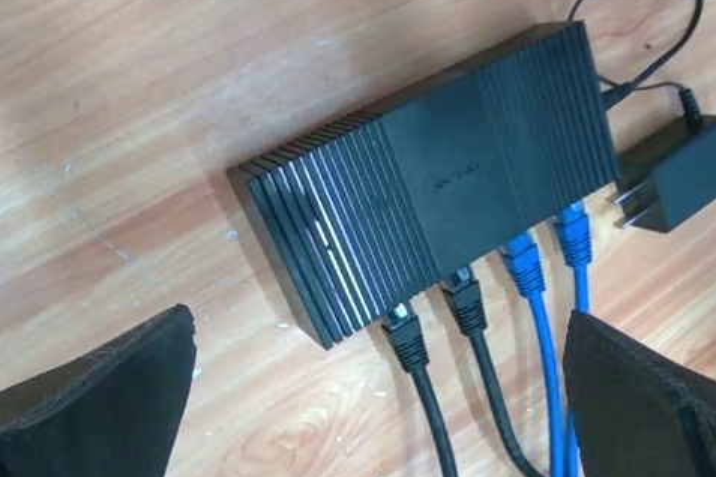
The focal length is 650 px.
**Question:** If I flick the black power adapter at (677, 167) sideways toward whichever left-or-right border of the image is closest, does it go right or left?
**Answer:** right

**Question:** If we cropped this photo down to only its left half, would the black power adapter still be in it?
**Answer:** no

